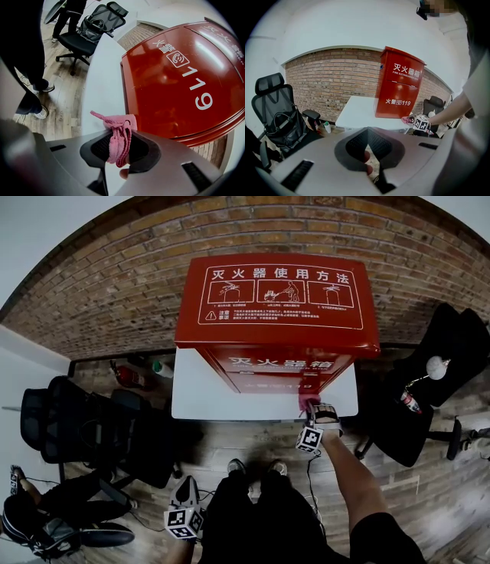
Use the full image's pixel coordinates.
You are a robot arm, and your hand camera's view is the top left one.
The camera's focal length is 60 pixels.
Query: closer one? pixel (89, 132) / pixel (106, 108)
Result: That would be pixel (89, 132).
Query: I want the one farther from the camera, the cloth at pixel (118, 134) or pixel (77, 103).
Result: pixel (77, 103)
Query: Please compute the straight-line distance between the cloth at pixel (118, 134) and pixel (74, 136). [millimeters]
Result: Estimated: 798 millimeters.
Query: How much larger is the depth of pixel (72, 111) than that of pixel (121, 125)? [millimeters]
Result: Pixel (72, 111) is 490 millimeters farther back.
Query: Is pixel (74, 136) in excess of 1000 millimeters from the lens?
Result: no
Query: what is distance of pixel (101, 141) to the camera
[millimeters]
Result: 61 millimeters or so.
